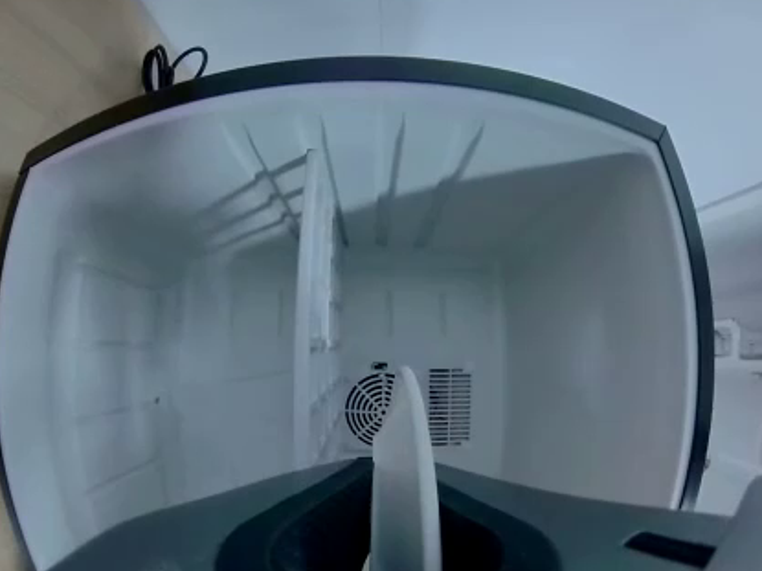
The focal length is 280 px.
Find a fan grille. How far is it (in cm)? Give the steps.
Pixel: (368, 404)
Edge pixels: (356, 438), (377, 373)
Size in the image = sqrt((377 - 356)**2 + (438 - 373)**2) = 68 px
Real size ~ 7.0 cm
Depth = focal length * real size / size in the image = 280 * 7.0 / 68 = 28.8 cm
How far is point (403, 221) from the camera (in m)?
0.219
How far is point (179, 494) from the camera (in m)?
0.250
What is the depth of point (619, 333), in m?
0.132
